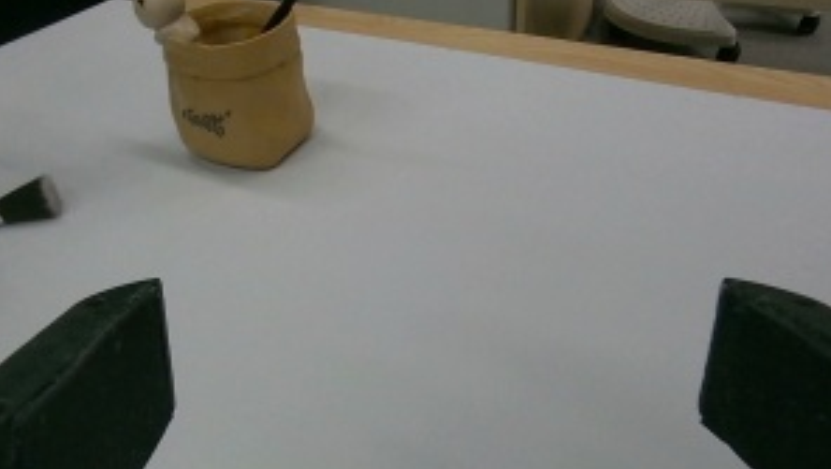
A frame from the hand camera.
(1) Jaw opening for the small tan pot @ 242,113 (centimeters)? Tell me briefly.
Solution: Measured across, the small tan pot @ 242,113 comes to 7.8 centimeters.
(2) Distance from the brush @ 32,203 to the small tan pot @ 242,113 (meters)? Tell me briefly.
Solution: As the crow flies, the small tan pot @ 242,113 to the brush @ 32,203 is 0.130 meters.
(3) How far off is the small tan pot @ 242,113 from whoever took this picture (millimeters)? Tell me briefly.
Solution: From the lens, the small tan pot @ 242,113 is about 336 millimeters away.
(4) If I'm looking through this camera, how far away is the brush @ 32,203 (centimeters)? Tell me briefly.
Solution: From where the picture was taken, the brush @ 32,203 is about 34.2 centimeters away.
